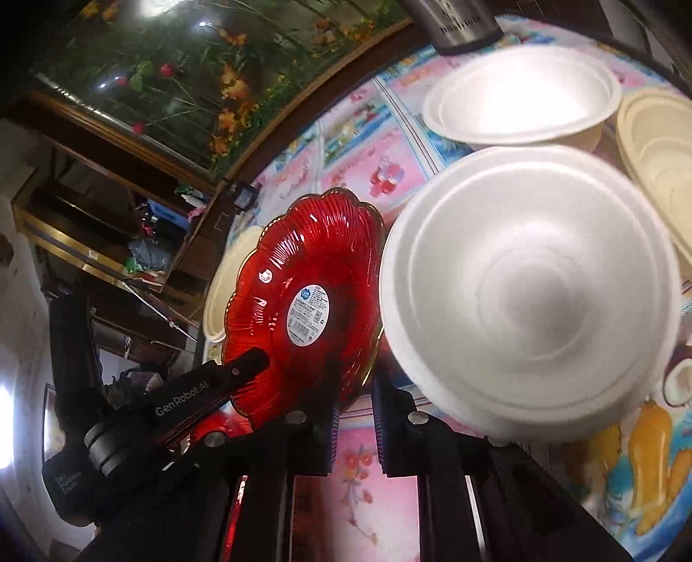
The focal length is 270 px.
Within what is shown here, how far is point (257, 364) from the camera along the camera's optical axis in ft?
0.553

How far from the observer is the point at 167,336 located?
2972 mm

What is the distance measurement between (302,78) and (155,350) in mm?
3771

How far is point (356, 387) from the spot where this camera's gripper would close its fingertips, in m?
0.014

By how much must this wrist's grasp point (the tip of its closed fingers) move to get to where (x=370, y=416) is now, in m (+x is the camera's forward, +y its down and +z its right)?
(0.028, 0.039, 0.010)

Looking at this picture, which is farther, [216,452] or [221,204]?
[221,204]

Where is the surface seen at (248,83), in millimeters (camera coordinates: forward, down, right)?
(835, -964, -469)

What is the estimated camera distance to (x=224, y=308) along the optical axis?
326 mm

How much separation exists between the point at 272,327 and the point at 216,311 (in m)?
0.165

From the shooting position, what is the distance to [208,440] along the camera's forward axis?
64mm

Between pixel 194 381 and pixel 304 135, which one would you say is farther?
pixel 304 135

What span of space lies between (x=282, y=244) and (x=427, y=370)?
0.149 metres

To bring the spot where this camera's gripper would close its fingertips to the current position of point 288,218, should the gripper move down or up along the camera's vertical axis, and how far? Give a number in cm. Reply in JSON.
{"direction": "up", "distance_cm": 9.4}

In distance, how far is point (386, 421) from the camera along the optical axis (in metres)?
0.076

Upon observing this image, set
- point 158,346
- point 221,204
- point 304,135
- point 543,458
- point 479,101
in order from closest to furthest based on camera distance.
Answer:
point 543,458 < point 479,101 < point 304,135 < point 221,204 < point 158,346

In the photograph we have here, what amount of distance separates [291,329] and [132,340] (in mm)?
4125

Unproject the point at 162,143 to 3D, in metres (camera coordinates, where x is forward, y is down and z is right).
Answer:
(0.991, -0.847, -1.046)

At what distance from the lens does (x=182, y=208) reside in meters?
1.307

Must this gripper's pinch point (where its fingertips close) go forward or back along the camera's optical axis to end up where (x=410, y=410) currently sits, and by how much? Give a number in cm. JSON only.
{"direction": "back", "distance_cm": 4.6}

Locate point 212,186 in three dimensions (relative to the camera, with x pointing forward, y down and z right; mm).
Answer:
(1257, -627, -793)

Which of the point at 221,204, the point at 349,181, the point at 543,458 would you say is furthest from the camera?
the point at 221,204

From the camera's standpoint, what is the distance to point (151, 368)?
309.4 cm

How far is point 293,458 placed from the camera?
65 millimetres

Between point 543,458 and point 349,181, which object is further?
point 349,181

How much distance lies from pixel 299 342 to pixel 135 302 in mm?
4220

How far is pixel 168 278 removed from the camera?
159.9cm

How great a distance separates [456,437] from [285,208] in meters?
0.375
